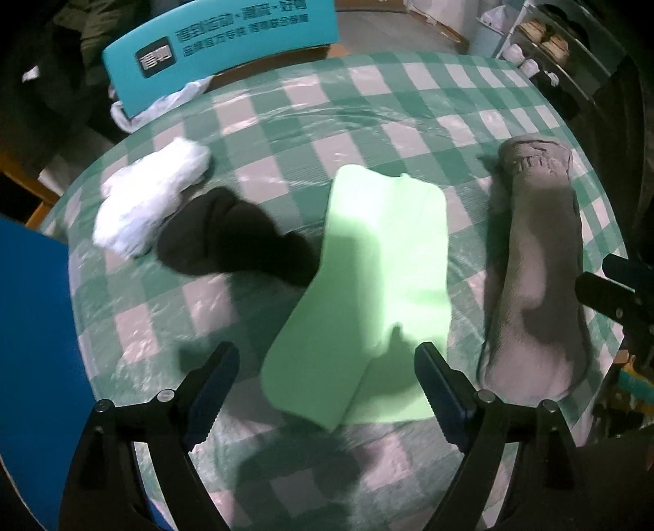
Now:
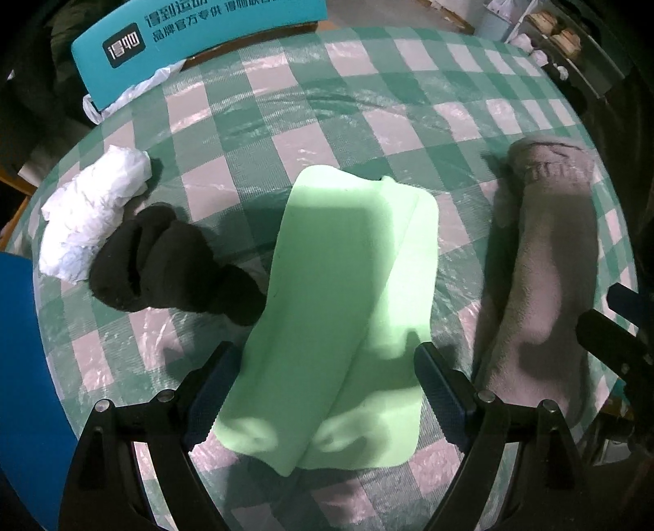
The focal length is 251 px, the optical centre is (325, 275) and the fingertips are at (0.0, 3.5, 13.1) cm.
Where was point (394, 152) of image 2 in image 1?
[408, 156]
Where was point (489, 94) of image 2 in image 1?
[482, 106]
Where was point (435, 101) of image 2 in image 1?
[438, 114]
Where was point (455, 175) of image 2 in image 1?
[456, 173]
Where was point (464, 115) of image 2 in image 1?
[462, 125]
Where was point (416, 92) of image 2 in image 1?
[423, 108]
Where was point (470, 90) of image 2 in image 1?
[466, 104]
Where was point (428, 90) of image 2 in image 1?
[432, 106]
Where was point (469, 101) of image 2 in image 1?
[465, 113]
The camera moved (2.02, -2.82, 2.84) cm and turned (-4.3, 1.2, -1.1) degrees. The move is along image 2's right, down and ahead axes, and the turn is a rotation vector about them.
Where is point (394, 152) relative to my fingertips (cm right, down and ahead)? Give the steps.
Same point in image 1: (408, 156)
Lens distortion: too large to triangulate
Depth by eye ≈ 13.6 cm
Right of the camera ≈ 4.2 cm
Down from the camera ≈ -7.6 cm
From the fingertips = (right, down, depth) - fingertips = (4.2, -7.6, 13.6) - (0.0, 3.5, 13.1) = (4.2, -11.1, 0.5) cm
Between the fingers? no
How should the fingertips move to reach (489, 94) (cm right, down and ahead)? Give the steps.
Same point in image 1: (482, 106)
Lens distortion: significant, but it mostly cancels in the depth
Corrected for the turn = (482, 106) rotated by (4.3, -1.2, 1.1) degrees = (487, 83)
Shift in y = 83 - 94 = -11 px
Pixels from centre = 83 - 275 = -192 px
Depth = (focal length × move down - pixels from centre × move ahead) / shift = (251 × (-2.82) - (-192) × 2.84) / (-11) = (-707.82 - (-545.28)) / (-11) = -162.54 / (-11) = 14.8 cm
Right of the camera ≈ 15.2 cm
Down from the camera ≈ -16.8 cm
From the fingertips = (right, down, depth) - fingertips = (15.2, -16.8, 14.8) - (0.0, 3.5, 13.1) = (15.2, -20.3, 1.7) cm
Between the fingers? no
